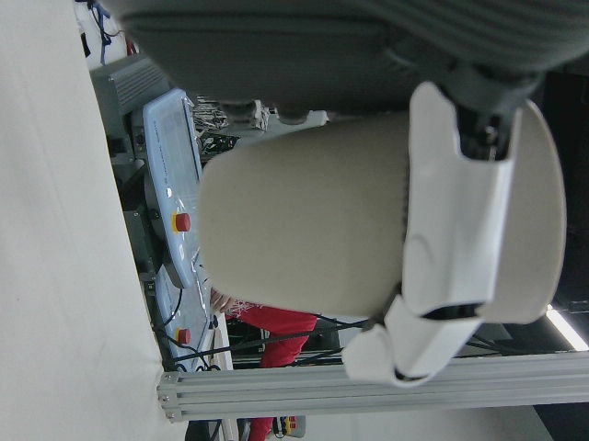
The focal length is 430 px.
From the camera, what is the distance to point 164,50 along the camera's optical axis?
3.23 inches

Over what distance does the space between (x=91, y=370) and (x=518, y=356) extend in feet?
1.719

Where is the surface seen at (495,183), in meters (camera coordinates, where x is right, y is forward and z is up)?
(0.035, 0.075, 0.006)

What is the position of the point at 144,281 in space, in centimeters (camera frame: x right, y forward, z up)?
(-25.3, 71.4, -10.6)

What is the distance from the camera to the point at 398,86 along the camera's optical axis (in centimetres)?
9.7

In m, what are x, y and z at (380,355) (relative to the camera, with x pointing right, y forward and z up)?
(0.024, 0.121, -0.039)

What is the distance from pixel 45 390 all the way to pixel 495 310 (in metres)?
0.368

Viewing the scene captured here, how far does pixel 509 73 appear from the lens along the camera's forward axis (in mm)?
68

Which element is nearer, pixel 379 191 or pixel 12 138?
pixel 379 191

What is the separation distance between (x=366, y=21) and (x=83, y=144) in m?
0.414

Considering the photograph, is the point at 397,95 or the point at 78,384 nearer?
the point at 397,95

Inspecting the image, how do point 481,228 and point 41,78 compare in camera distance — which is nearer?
point 481,228

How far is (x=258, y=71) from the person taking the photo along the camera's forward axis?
9.0cm

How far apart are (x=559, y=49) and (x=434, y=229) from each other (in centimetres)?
3.6

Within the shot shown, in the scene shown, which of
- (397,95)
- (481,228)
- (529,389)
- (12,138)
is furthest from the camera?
(529,389)

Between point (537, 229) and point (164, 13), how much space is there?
0.091 m

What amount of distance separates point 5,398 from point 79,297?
116 mm

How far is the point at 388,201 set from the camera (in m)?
0.100

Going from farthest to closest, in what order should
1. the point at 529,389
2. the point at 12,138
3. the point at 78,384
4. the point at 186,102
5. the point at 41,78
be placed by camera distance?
the point at 186,102 > the point at 529,389 > the point at 78,384 > the point at 41,78 > the point at 12,138

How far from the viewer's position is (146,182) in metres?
0.614

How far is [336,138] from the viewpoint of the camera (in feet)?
0.358

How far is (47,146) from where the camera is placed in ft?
1.206

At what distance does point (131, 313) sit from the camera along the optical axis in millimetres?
512
